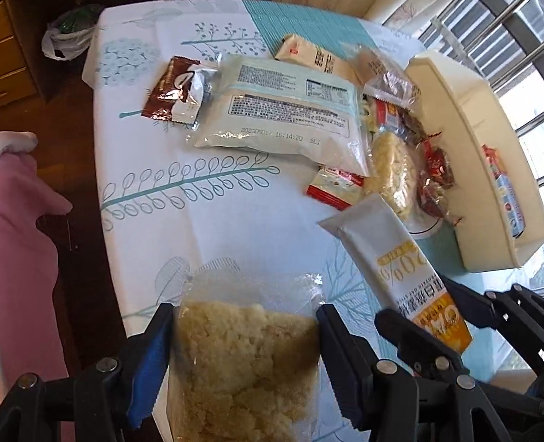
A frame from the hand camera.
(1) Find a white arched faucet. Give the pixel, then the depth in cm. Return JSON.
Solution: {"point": null, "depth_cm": null}
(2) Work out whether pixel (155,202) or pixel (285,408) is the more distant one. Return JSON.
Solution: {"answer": "pixel (155,202)"}
